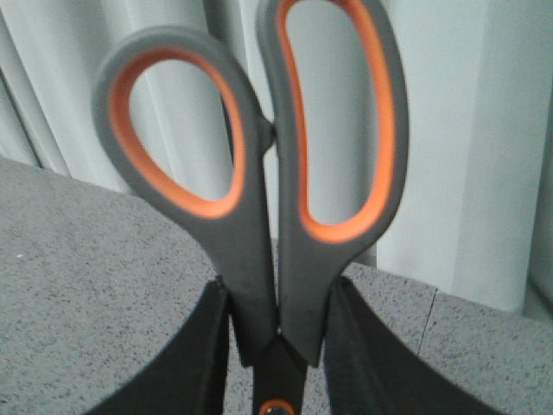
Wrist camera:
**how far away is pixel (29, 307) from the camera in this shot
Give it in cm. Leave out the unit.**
40

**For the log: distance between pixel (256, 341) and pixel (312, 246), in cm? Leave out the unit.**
3

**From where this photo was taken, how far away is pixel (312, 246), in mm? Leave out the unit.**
110

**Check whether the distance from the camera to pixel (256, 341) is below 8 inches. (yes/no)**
yes

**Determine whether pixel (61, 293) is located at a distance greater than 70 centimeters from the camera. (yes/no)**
no

